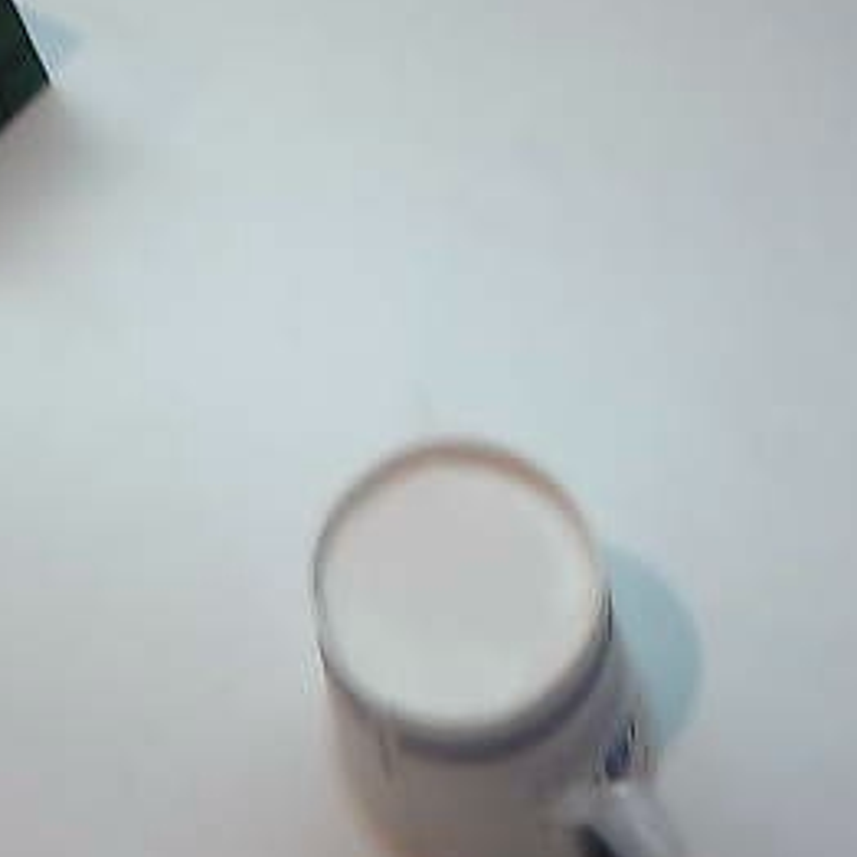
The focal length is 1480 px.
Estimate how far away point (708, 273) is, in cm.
40.6
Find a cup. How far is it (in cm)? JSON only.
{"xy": [485, 698], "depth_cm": 26.6}
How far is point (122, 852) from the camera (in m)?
0.347
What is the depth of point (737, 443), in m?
0.377
